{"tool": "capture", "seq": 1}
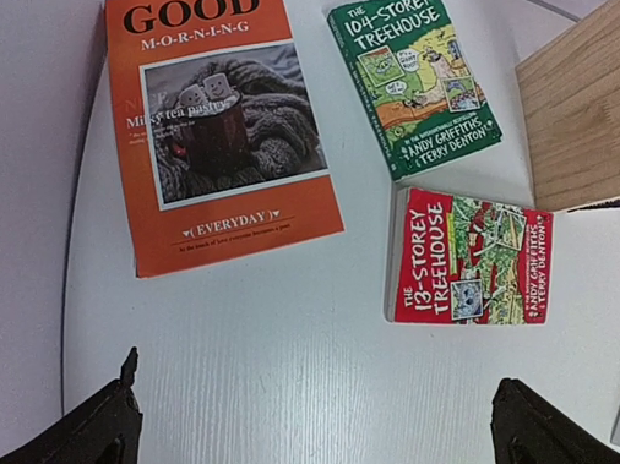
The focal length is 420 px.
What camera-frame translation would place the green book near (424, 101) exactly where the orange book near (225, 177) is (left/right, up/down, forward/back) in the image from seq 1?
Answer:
left 0.186 metres / down 0.084 metres / back 0.079 metres
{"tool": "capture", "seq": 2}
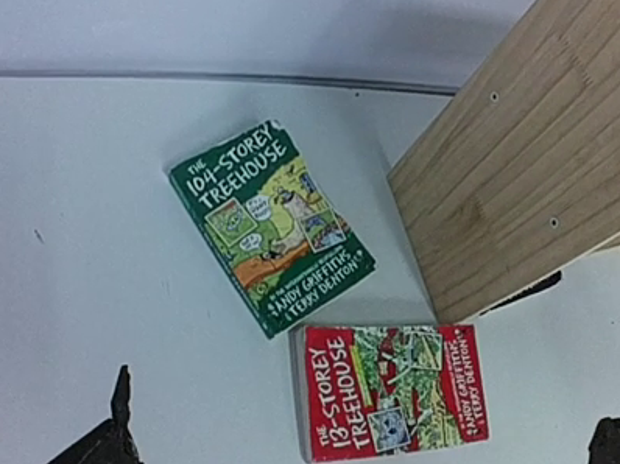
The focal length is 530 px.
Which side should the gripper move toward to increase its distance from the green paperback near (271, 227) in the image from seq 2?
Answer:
right
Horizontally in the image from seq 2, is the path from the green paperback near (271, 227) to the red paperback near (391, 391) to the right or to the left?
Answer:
right
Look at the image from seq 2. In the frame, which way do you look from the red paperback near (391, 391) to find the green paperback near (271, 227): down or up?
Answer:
up
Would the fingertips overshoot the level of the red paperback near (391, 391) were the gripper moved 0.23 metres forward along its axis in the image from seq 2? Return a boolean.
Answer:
false
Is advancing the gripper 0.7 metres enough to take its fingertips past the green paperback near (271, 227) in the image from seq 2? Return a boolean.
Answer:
true
